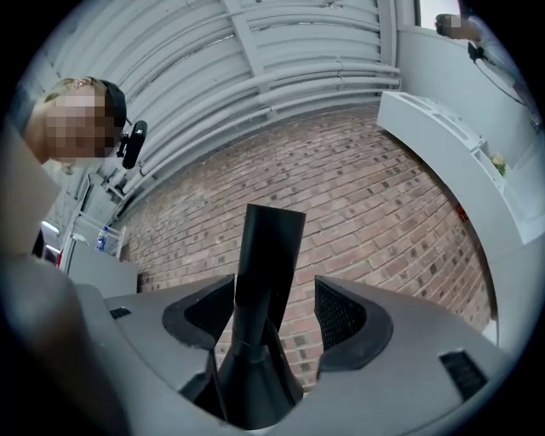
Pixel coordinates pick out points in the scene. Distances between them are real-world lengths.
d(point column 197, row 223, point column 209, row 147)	0.93 m
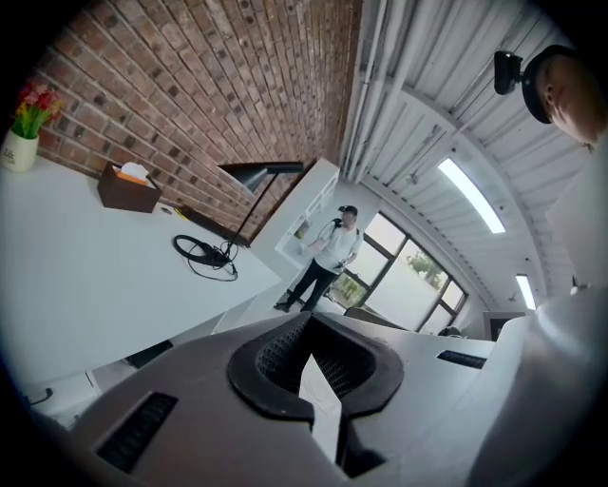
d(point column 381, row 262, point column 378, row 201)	1.26 m
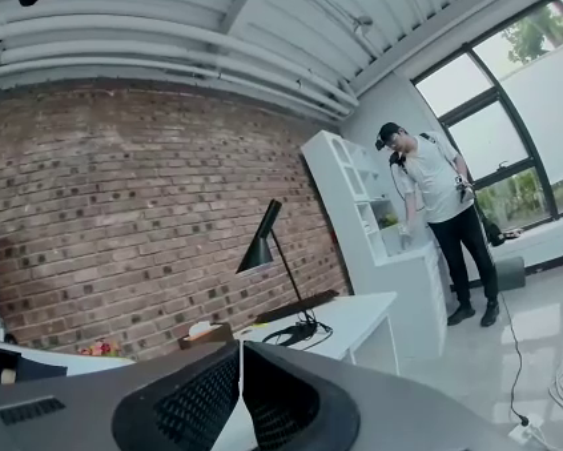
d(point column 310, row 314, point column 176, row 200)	0.90 m
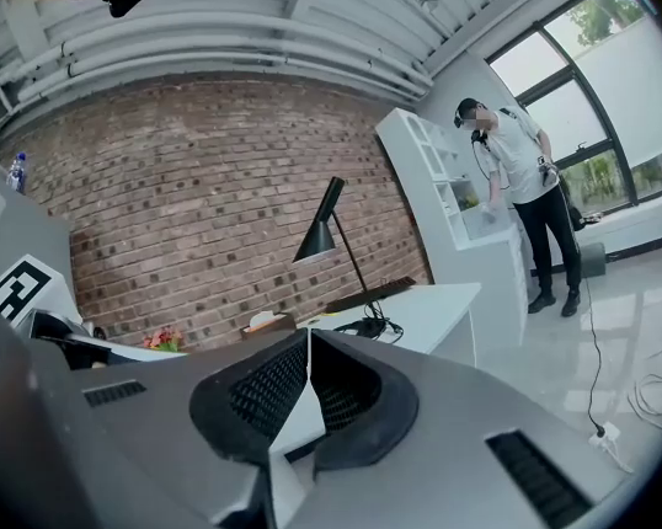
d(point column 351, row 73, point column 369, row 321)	2.01 m
